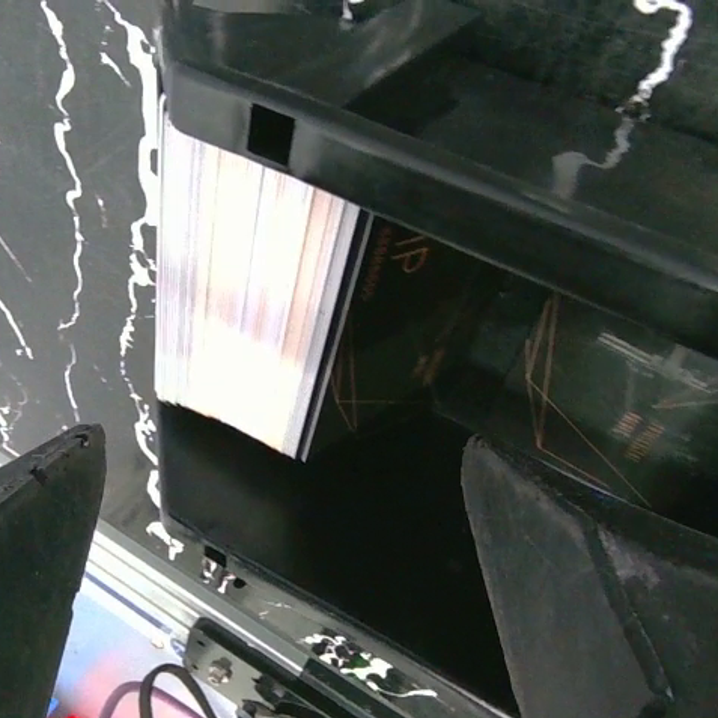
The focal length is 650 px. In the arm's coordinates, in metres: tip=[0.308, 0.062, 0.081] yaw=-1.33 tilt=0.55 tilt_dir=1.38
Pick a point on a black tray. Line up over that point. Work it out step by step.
Black tray: pixel (569, 228)
Where the gripper would land: (297, 424)
Error right in the image ≈ 0.048 m
Error up in the image ≈ 0.072 m
Image right, in the arm's axes = (cos(yaw), sin(yaw)) = (cos(-1.33), sin(-1.33)) = (0.238, -0.971)
Image up, in the arm's axes = (-sin(yaw), cos(yaw)) = (0.971, 0.238)
Move = error right × image right + error up × image up = 0.048 × (0.238, -0.971) + 0.072 × (0.971, 0.238) = (0.081, -0.029) m
Target = tip + move = (0.308, 0.062) + (0.081, -0.029) = (0.389, 0.033) m
Distance to move = √(0.081² + (-0.029)²) = 0.086 m
Lined up before moving (within 0.02 m)? 0.086 ≥ 0.02, so no
